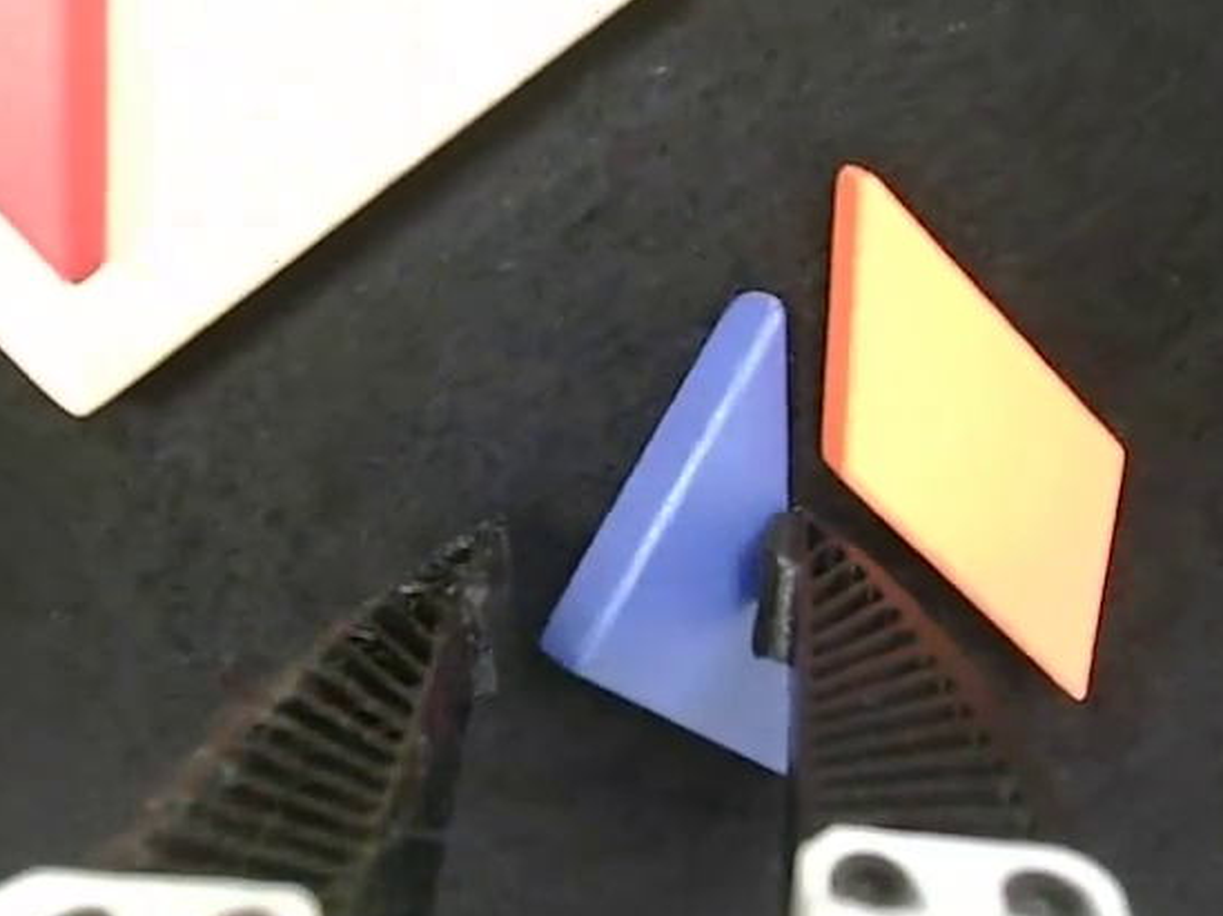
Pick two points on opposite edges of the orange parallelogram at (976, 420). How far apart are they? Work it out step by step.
Real size ≈ 2.6 cm
Edges: (877, 512), (1043, 359)
Size in the image = √((1043 - 877)² + (512 - 359)²) = 226 px
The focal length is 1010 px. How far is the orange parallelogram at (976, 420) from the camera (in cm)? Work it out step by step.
Depth = focal length · real size / size in the image = 1010 · 2.6 / 226 = 11.6 cm
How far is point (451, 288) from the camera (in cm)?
11.2
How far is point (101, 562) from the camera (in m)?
0.120
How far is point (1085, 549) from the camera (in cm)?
12.7
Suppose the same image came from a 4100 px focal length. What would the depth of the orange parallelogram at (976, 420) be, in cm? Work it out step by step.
Depth = focal length · real size / size in the image = 4100 · 2.6 / 226 = 47.2 cm
